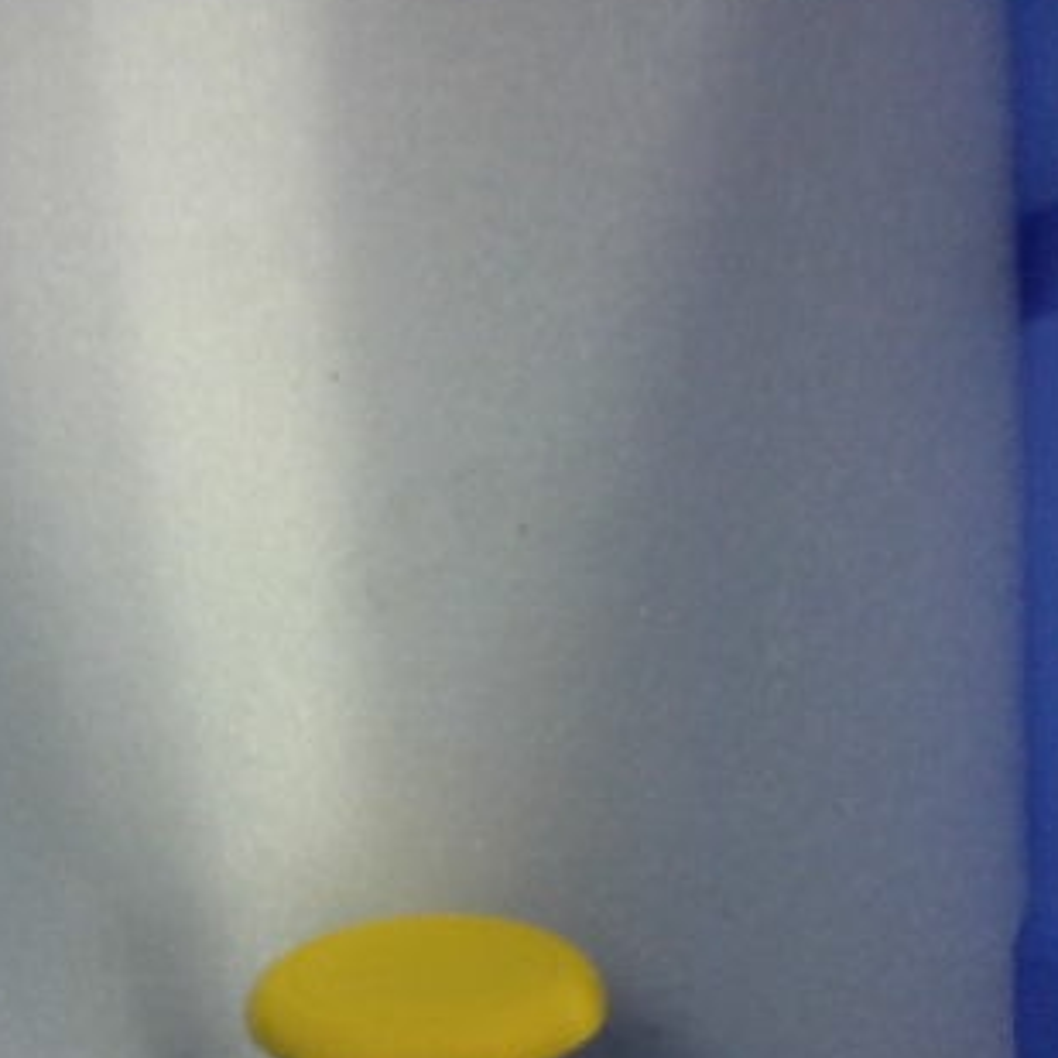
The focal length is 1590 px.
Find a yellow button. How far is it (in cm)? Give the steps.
Pixel: (419, 1008)
Edges: (252, 1028), (602, 984)
Size in pixels = √((602 − 252)² + (1028 − 984)²) = 353 px
True size ≈ 4.0 cm
Depth = focal length × true size / size in pixels = 1590 × 4.0 / 353 = 18.0 cm
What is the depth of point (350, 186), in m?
0.18
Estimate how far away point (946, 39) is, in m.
0.18
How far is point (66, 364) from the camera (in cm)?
18.1
